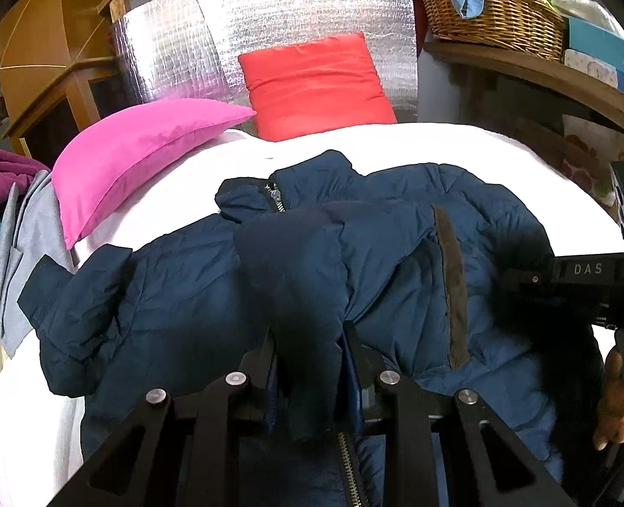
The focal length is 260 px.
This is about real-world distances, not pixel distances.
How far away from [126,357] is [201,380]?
0.284 feet

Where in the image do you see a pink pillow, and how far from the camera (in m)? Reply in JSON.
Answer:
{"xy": [137, 152], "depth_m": 0.328}

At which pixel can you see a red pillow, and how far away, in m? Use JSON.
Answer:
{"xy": [317, 83], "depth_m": 0.629}

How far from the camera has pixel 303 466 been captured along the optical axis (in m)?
0.12

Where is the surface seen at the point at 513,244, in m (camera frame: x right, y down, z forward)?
(0.190, -0.010, 0.193)

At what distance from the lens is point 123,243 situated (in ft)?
1.25

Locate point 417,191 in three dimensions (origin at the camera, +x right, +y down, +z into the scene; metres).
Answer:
(0.123, -0.073, 0.285)

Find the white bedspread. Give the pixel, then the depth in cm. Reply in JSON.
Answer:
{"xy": [393, 144], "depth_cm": 47.9}

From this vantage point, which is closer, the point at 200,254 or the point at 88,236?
the point at 200,254

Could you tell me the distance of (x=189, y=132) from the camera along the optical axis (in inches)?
14.92

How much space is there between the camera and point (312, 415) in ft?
0.30

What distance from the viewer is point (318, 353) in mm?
102

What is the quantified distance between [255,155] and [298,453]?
0.49 metres

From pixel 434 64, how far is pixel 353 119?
524 mm

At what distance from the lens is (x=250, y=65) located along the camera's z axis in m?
0.65

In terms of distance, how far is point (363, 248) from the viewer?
6.22 inches

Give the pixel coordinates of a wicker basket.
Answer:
(491,7)

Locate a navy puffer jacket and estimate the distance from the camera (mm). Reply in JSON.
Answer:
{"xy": [393, 259], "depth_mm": 165}

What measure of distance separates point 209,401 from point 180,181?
1.470ft

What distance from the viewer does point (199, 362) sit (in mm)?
189

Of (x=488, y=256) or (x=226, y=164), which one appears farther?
(x=226, y=164)

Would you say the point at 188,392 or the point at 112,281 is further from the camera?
the point at 112,281
